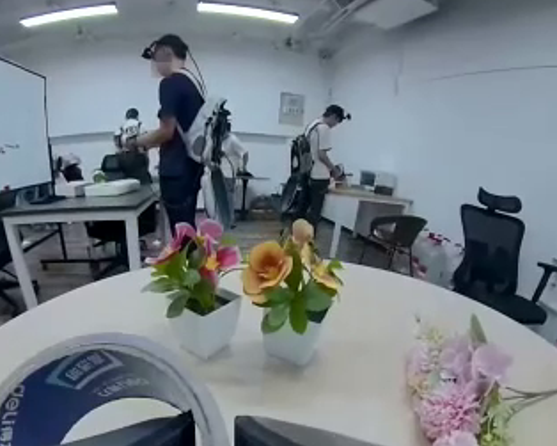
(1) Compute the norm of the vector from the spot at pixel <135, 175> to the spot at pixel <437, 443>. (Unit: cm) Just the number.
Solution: 267
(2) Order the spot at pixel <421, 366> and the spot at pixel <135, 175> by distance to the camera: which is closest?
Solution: spot at pixel <421, 366>
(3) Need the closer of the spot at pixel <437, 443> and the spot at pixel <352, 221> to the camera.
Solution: spot at pixel <437, 443>
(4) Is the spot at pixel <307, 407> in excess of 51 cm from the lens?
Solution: No
